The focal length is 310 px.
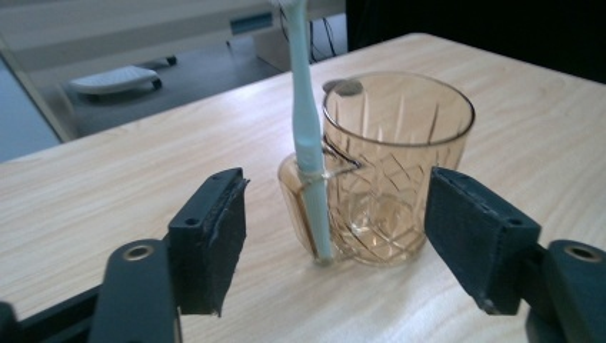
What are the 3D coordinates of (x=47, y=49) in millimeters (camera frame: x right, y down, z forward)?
(-867, -416, 1045)

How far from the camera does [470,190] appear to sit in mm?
82

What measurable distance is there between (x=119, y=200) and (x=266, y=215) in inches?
5.07

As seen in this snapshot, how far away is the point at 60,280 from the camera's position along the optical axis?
0.676ft

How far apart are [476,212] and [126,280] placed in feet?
0.255

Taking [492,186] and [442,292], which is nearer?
[442,292]

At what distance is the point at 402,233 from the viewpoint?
18.0 cm

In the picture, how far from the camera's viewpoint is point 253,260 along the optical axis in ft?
0.697

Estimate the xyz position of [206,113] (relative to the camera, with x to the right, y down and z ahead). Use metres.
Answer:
(-0.114, -0.068, 0.364)

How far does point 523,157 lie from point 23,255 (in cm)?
41.2

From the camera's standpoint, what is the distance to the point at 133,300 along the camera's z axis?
52mm

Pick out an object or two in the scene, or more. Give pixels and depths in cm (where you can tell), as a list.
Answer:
- amber cut-glass cup (396, 165)
- small dark round disc (348, 87): 18.7 cm
- pale blue toothbrush (308, 143): 14.2 cm

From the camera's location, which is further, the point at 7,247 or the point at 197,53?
the point at 197,53

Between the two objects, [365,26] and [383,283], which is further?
[365,26]

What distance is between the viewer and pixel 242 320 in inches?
7.15

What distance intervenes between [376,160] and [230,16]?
135.0 cm

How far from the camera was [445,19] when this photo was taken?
4.023ft

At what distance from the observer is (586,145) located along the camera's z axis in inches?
11.35
